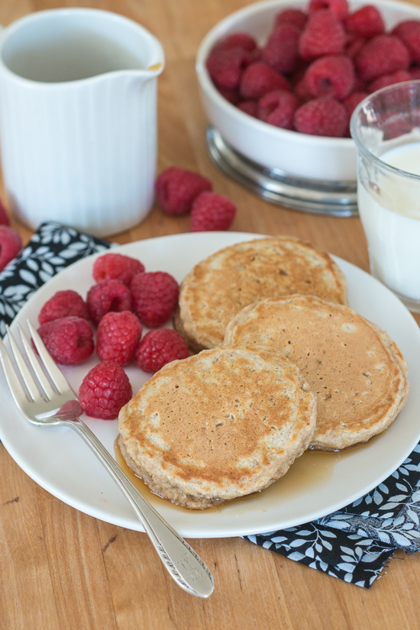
- depth of the stack of pancakes seen at (x=261, y=376): 42.3cm
- the stack of pancakes seen at (x=261, y=376) width: 12.4cm
- the raspberry seen at (x=105, y=391) - width: 2.3cm
- the pile of raspberry seen at (x=114, y=330) est. width: 7.2cm
- closer to camera (the pile of raspberry seen at (x=114, y=330) vs the metal coaster seen at (x=283, y=183)): The pile of raspberry
